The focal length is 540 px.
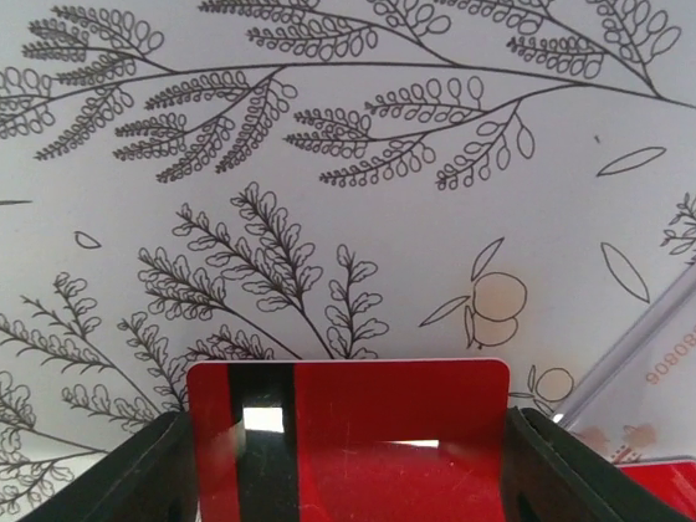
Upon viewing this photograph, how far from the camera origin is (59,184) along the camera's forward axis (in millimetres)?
83

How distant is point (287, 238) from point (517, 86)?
0.139 feet

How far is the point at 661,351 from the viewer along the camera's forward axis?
0.09 metres

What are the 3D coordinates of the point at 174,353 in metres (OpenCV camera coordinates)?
(-0.030, 0.016, 0.092)

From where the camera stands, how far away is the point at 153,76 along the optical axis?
0.08m

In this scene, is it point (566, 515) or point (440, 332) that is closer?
point (566, 515)

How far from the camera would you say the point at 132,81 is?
0.08m

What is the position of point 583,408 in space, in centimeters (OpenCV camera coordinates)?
(4.2, 2.6, 9.6)

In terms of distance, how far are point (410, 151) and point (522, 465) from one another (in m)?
0.05

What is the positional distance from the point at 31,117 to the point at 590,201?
0.289 feet

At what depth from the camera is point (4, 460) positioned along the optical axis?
3.84 inches

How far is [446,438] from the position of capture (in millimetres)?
94

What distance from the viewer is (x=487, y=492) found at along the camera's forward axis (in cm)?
9.7

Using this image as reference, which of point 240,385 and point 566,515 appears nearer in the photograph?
point 566,515

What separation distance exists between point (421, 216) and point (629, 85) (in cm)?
3.7

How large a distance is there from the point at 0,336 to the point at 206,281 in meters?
0.04

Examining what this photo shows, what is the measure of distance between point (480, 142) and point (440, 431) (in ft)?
0.16

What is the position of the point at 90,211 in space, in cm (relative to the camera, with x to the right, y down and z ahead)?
(-4.1, -0.8, 8.4)

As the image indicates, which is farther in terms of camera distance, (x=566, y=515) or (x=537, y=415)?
(x=537, y=415)

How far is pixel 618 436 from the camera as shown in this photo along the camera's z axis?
0.10 metres

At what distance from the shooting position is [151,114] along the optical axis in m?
0.08
